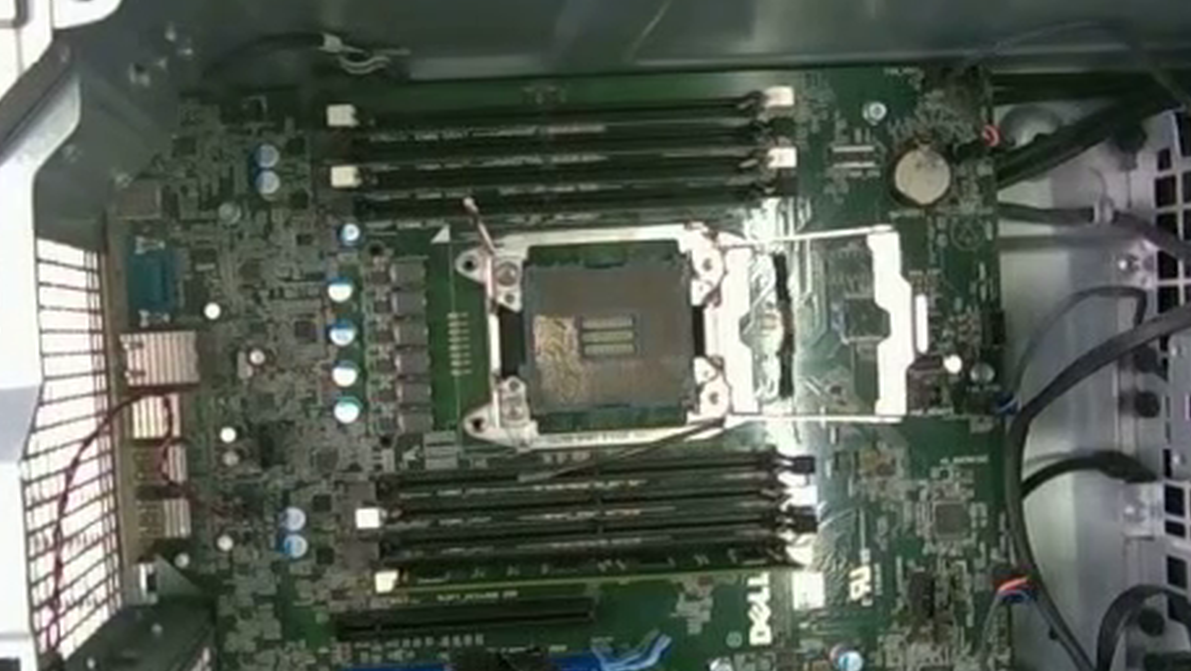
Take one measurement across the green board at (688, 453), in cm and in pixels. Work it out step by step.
True size ≈ 28.6 cm
Edge pixels: (186, 462), (995, 448)
Size in the image = √((995 - 186)² + (462 - 448)²) = 809 px
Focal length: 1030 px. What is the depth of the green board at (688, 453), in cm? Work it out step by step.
Depth = focal length × true size / size in the image = 1030 × 28.6 / 809 = 36.4 cm
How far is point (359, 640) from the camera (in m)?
0.356
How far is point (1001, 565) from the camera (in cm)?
36.6
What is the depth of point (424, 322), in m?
0.355
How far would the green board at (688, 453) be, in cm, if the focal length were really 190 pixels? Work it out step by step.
Depth = focal length × true size / size in the image = 190 × 28.6 / 809 = 6.7 cm
